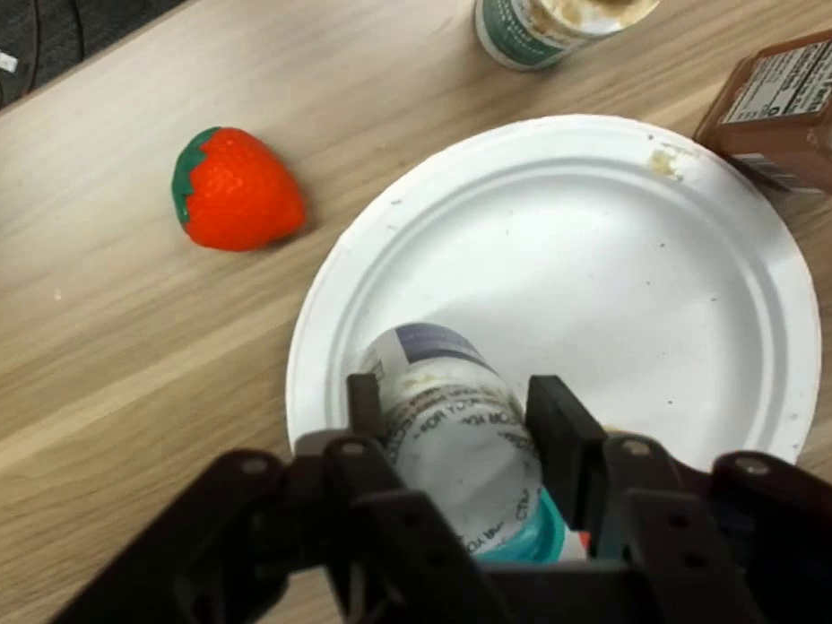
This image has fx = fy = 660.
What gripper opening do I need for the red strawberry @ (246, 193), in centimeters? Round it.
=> 4 cm
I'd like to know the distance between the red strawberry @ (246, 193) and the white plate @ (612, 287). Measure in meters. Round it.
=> 0.16 m
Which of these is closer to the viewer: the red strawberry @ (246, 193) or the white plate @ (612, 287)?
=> the red strawberry
